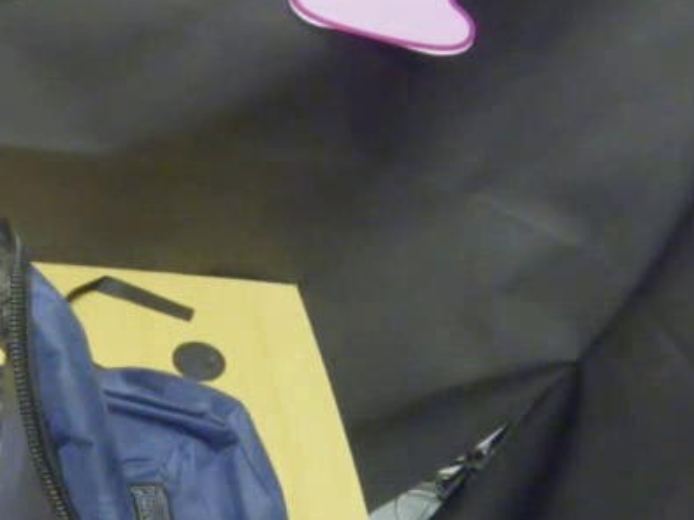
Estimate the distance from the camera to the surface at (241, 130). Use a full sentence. Looking through the camera, the surface at (241, 130) is about 551 mm away.
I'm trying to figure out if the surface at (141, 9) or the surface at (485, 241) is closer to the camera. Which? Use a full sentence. Of the surface at (141, 9) and the surface at (485, 241), the one in front from the camera's view is the surface at (141, 9).
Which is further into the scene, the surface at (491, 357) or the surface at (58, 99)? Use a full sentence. For the surface at (491, 357) versus the surface at (58, 99), the deeper object is the surface at (491, 357).
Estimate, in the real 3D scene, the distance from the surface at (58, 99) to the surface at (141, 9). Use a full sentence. The distance separating the surface at (58, 99) and the surface at (141, 9) is roughly 126 mm.
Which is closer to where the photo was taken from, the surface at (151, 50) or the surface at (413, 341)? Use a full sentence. The nearer to the camera, of the surface at (151, 50) and the surface at (413, 341), is the surface at (151, 50).
